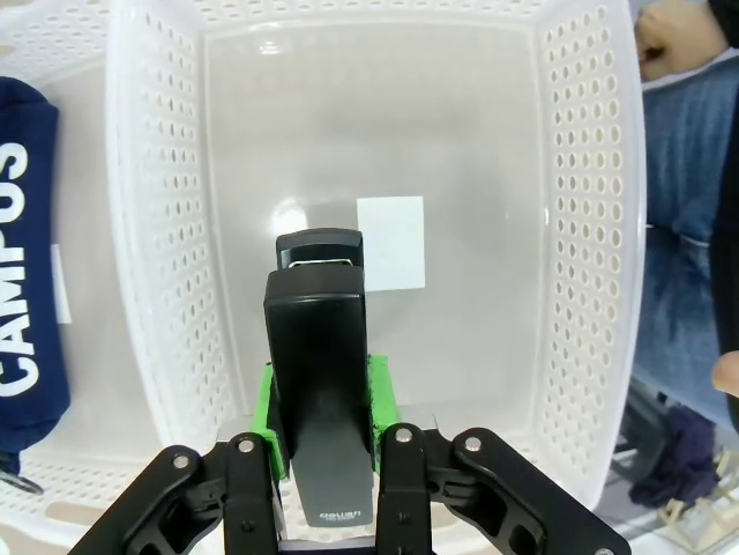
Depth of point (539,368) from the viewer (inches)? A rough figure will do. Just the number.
9
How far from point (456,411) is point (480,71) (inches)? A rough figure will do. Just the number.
8
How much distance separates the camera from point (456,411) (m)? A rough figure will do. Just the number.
0.25
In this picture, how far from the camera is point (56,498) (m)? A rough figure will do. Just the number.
0.20
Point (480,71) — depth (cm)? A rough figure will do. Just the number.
20
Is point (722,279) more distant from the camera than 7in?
Yes.
